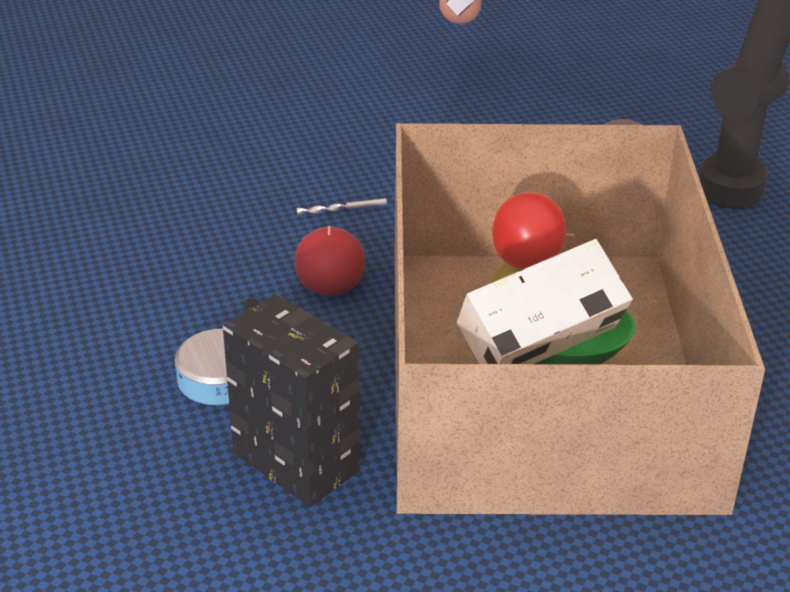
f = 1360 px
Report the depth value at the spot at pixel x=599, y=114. 1.80 m
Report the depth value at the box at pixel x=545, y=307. 1.18 m
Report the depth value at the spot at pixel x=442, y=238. 1.52 m
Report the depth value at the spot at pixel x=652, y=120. 1.79 m
